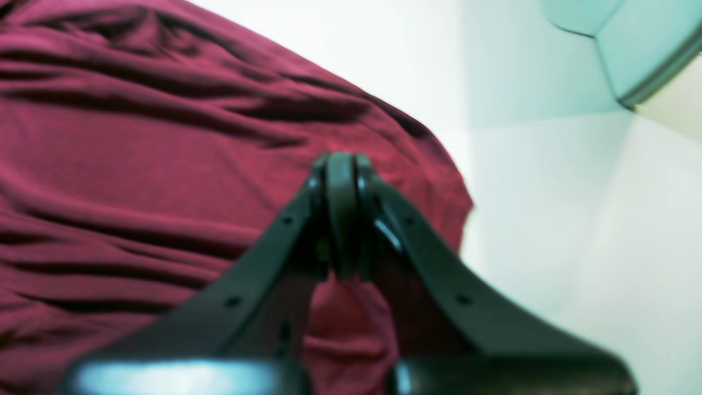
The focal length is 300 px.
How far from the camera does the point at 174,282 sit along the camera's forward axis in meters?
0.185

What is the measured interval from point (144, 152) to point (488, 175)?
26.6 cm

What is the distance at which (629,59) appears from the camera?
31.9 centimetres

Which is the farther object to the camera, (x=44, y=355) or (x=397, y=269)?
(x=44, y=355)

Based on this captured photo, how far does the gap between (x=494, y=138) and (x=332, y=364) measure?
0.229m

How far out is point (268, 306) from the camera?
0.198ft

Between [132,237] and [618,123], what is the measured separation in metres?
0.450

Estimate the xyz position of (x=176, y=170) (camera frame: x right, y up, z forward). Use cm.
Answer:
(-12.3, 1.9, 21.0)

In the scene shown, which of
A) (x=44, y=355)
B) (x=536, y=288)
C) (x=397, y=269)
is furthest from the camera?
(x=536, y=288)

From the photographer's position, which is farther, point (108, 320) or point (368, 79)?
point (368, 79)

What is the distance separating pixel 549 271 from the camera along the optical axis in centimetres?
23.0

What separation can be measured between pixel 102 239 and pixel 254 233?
0.093 meters

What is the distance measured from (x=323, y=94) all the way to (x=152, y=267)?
17.5 cm

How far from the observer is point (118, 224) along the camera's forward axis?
0.192 metres

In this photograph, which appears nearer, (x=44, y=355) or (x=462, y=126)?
(x=44, y=355)

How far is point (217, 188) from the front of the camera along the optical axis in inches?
8.28

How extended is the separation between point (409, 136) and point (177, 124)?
18.1 cm

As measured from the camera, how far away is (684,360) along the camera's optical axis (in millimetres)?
220

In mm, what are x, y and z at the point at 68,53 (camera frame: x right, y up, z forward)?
(-220, 112, 228)

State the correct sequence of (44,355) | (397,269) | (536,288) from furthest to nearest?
1. (536,288)
2. (44,355)
3. (397,269)

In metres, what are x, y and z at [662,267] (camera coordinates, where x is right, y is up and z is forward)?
(0.261, -0.059, 0.249)

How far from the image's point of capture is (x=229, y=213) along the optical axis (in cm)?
20.5

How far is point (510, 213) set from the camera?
0.800ft
